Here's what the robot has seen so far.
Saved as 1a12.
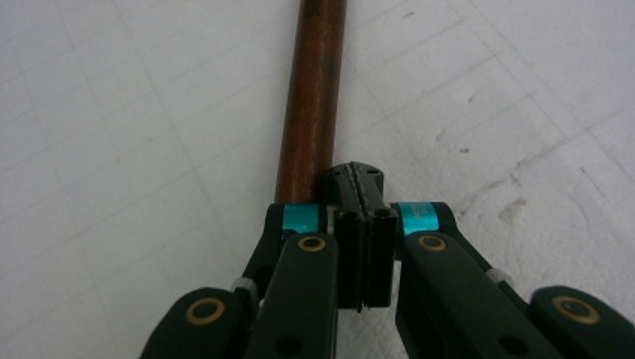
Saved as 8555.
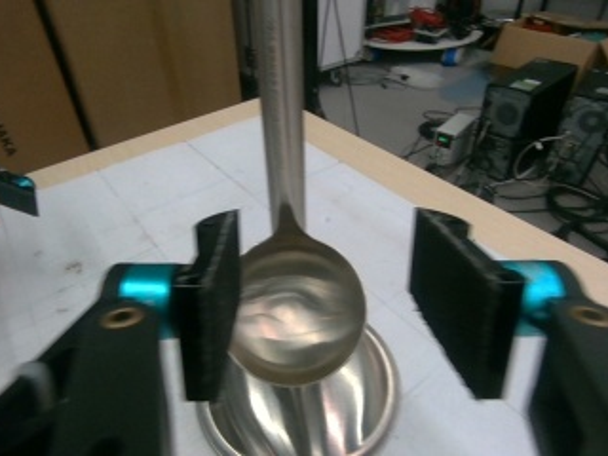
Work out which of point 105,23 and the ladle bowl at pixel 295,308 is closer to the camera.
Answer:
ladle bowl at pixel 295,308
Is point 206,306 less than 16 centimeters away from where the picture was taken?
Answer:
Yes.
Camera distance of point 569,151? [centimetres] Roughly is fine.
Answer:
149
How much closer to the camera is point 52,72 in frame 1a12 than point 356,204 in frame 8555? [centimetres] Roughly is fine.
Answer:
32
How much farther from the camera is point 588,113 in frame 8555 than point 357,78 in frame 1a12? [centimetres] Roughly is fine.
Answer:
128
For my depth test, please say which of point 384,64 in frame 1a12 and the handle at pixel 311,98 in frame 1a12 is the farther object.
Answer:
point 384,64 in frame 1a12
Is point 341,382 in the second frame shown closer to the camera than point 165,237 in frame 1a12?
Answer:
No.
